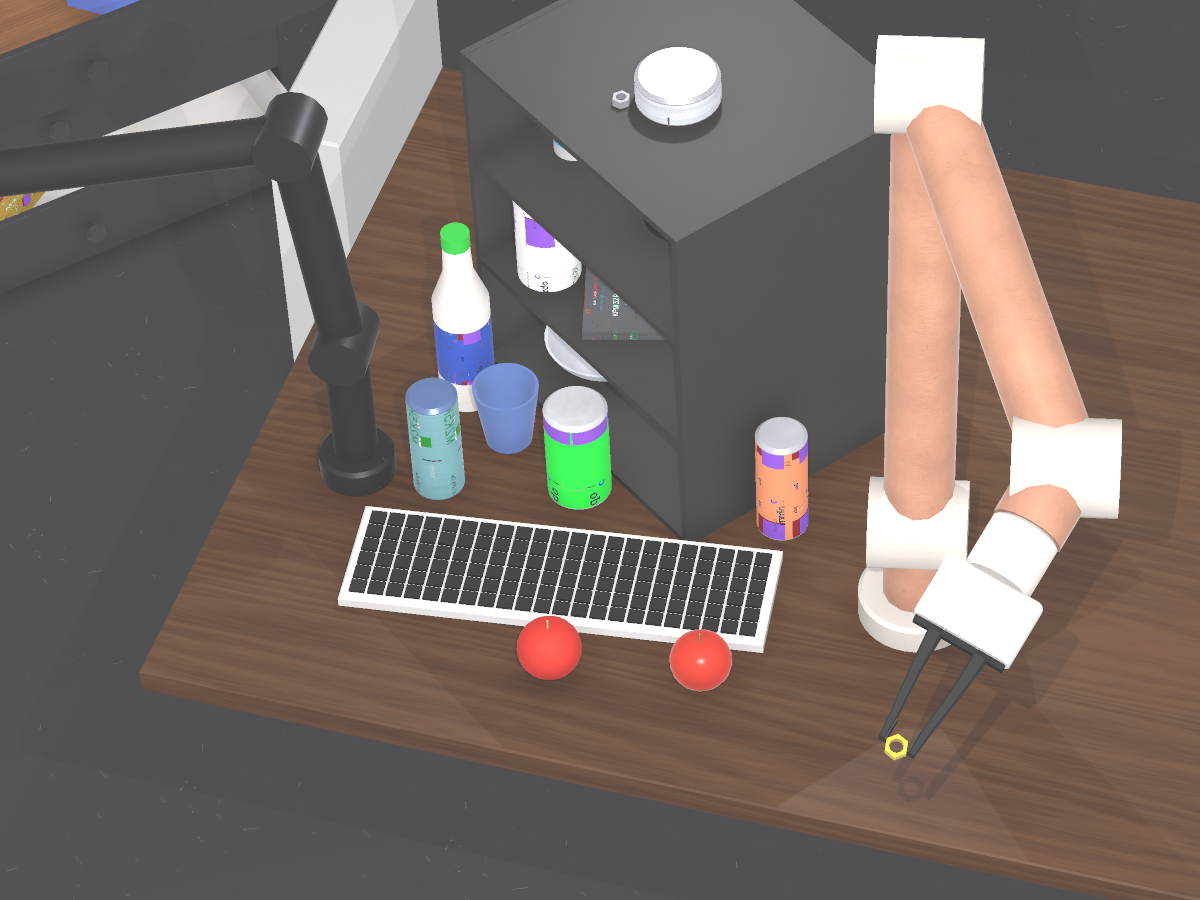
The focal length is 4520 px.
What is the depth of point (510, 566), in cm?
457.5
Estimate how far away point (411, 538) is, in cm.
460.4
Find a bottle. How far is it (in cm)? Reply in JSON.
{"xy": [461, 316], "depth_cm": 465.0}
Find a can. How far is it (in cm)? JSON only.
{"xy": [435, 438], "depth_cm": 459.2}
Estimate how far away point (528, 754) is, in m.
4.42
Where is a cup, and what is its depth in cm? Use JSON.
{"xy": [506, 405], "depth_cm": 472.2}
